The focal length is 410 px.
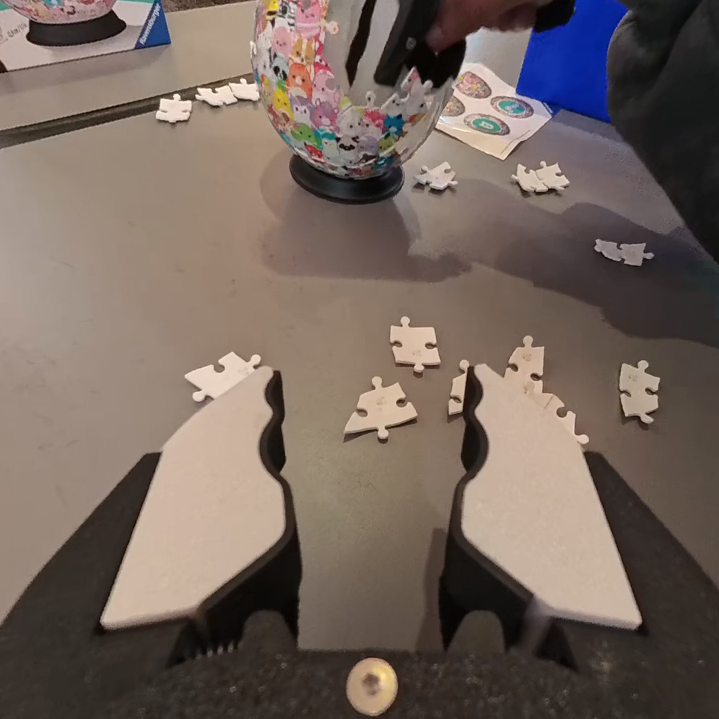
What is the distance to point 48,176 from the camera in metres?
0.31

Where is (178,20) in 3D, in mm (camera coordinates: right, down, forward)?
(-191, -353, 490)

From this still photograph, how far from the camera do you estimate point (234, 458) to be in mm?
88

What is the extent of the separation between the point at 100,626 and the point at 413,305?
0.764 ft

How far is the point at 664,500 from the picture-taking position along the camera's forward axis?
19.7 centimetres

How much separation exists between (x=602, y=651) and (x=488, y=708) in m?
0.02

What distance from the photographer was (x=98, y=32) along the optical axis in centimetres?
41.4

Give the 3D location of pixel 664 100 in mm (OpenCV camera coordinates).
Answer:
(165, -137, 231)

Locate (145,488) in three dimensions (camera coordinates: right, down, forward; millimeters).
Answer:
(-42, 26, 81)

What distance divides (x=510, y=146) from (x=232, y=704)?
452 mm

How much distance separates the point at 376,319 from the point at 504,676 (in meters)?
0.22

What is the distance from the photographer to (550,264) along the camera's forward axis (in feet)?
0.99

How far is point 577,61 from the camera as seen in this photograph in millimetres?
425

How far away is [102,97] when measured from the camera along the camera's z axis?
38.1 cm

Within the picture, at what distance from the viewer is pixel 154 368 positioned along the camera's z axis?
22.3 cm

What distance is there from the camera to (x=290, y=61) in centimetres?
25.0
